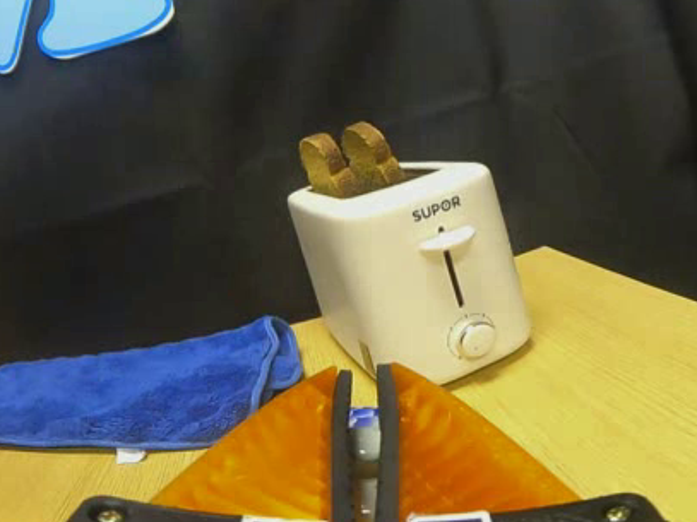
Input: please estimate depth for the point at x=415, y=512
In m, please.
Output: 0.088
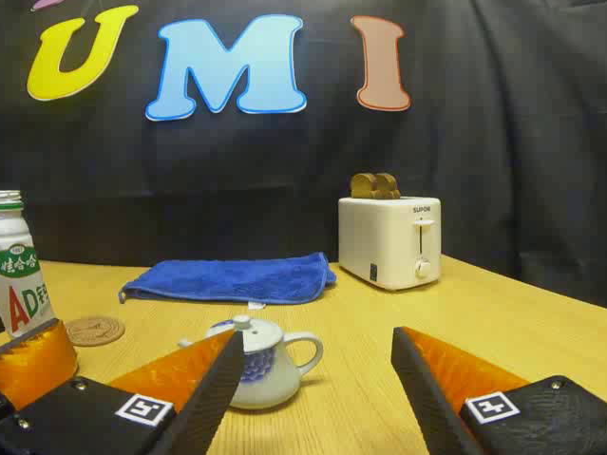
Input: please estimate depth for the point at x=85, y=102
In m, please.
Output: 0.559
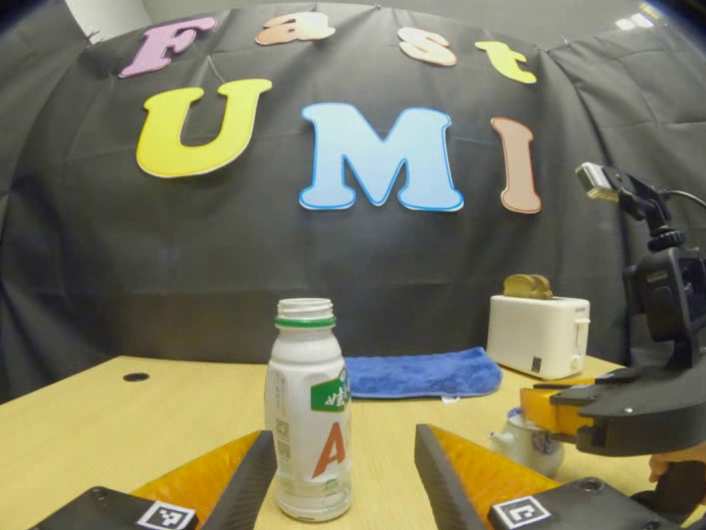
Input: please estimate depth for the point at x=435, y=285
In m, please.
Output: 0.690
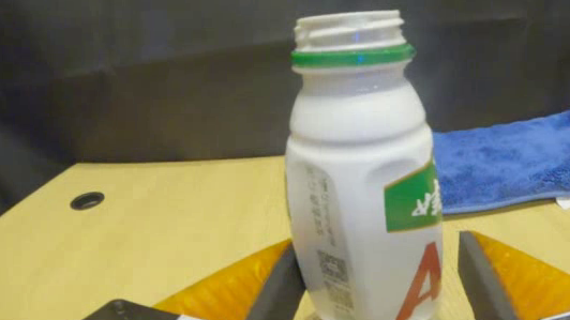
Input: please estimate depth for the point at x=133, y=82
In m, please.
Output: 0.466
